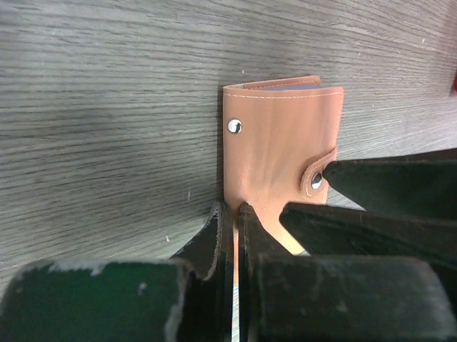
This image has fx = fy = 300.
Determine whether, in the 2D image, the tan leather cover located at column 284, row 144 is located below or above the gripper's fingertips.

In the 2D image, the tan leather cover located at column 284, row 144 is above the gripper's fingertips.

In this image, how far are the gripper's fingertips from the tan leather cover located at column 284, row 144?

I estimate 0.042 meters.

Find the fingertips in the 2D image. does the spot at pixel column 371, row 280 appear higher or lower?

The spot at pixel column 371, row 280 is lower in the 2D image.

